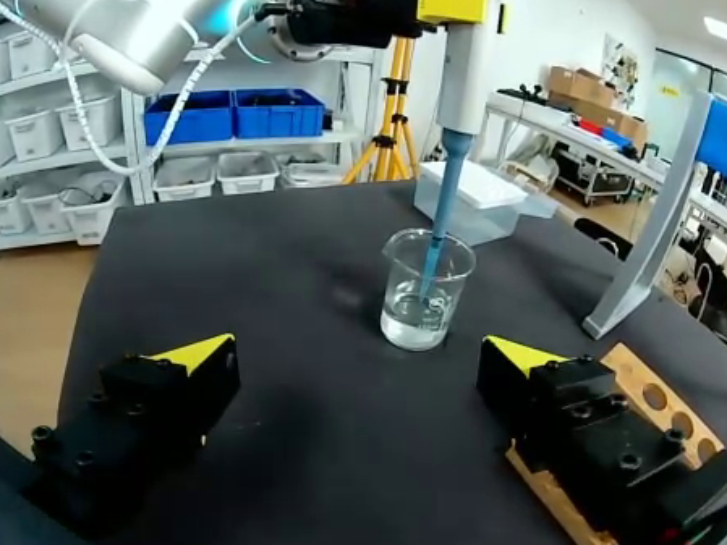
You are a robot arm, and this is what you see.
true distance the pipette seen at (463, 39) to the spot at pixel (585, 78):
11.0 ft
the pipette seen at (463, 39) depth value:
0.5 ft
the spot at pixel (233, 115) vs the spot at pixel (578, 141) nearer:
The spot at pixel (233, 115)
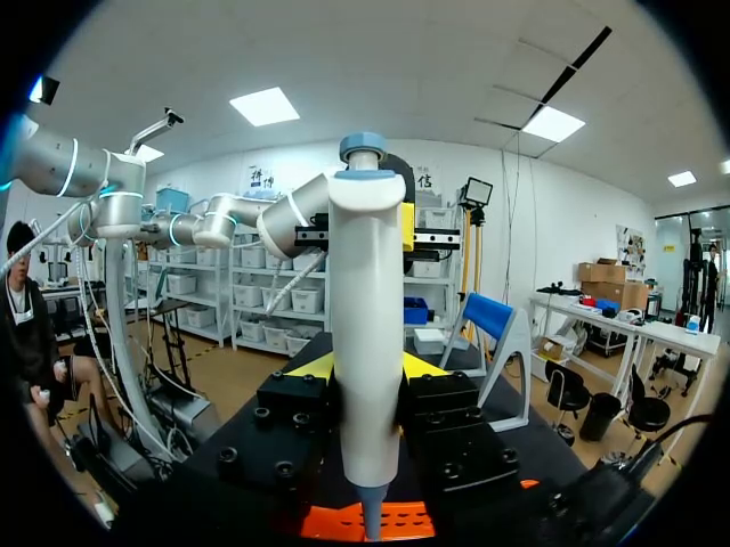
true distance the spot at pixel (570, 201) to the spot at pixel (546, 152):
2.7 ft
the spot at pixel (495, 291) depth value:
8.6 ft
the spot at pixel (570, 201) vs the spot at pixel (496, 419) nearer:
The spot at pixel (496, 419)
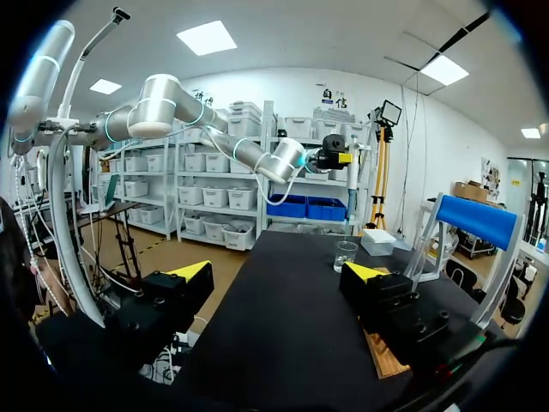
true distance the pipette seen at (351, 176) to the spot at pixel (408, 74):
8.9 ft
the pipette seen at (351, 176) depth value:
1.4 ft
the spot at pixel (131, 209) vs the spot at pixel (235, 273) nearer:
The spot at pixel (235, 273)
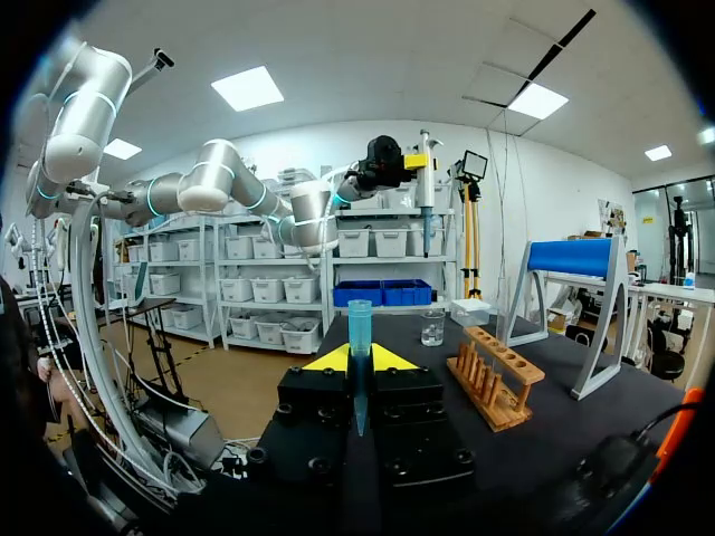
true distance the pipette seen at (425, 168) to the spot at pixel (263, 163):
9.1 ft
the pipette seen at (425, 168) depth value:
1.2 ft
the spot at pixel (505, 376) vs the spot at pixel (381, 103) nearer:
The spot at pixel (505, 376)
